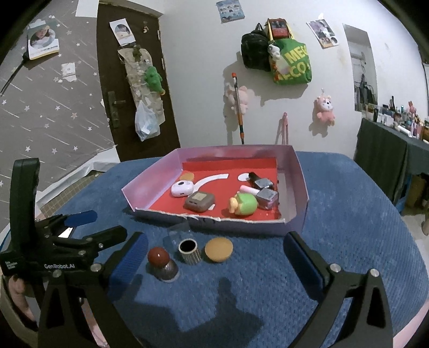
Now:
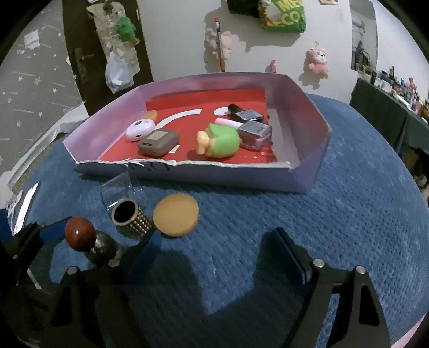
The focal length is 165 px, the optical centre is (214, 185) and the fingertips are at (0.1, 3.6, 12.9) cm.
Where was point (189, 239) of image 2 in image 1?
[226, 264]
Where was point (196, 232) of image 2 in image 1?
[230, 260]
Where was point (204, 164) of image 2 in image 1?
[236, 221]
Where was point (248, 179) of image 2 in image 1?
[262, 230]
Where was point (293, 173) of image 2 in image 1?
[288, 225]
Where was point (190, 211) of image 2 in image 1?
[228, 247]
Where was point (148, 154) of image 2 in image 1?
[193, 209]
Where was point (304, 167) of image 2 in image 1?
[294, 221]
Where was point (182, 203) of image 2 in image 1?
[222, 243]
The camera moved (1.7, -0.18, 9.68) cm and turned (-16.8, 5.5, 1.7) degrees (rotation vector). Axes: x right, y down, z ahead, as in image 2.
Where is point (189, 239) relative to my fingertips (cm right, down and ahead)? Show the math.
In image 1: (226, 264)
Lens distortion: too large to triangulate
Depth by eye ≈ 12.4 cm
Right of the camera ≈ -2.0 cm
Down from the camera ≈ 4.2 cm
Offset = (right, down, depth) - fingertips = (-2.0, 4.2, 12.4) - (0.1, 3.6, 12.9) = (-2.1, 0.6, -0.5) cm
Between the fingers? maybe
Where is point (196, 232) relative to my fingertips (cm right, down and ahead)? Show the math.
In image 1: (230, 260)
Lens distortion: too large to triangulate
Depth by eye ≈ 12.8 cm
Right of the camera ≈ -1.5 cm
Down from the camera ≈ 3.8 cm
Offset = (right, down, depth) - fingertips = (-1.5, 3.8, 12.8) - (0.1, 3.6, 12.9) = (-1.6, 0.2, -0.1) cm
Between the fingers? yes
